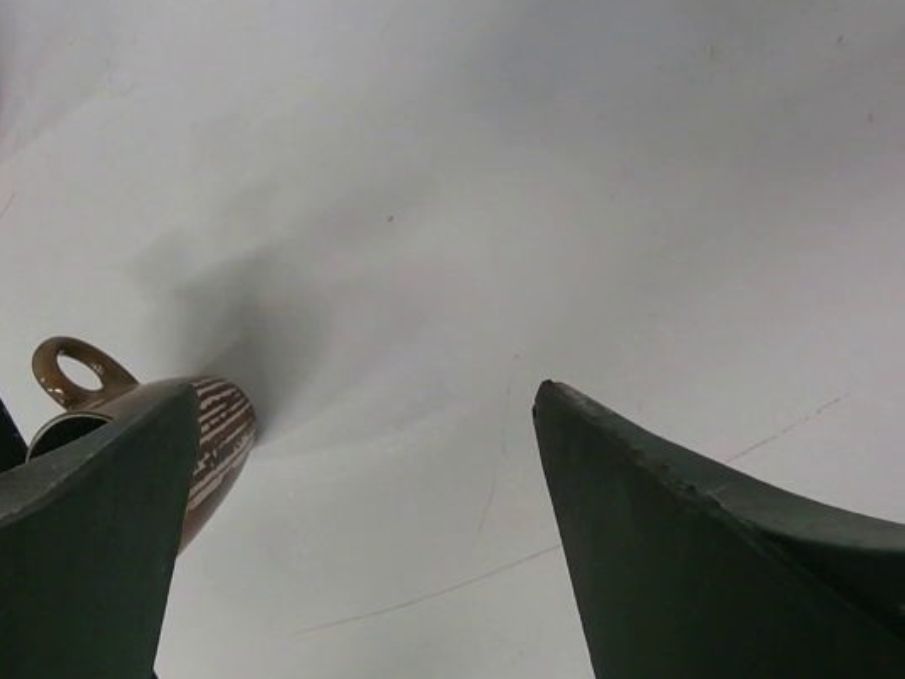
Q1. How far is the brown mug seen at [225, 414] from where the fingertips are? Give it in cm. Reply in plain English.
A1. From the end effector fingertips to the brown mug seen at [225, 414] it is 14.1 cm.

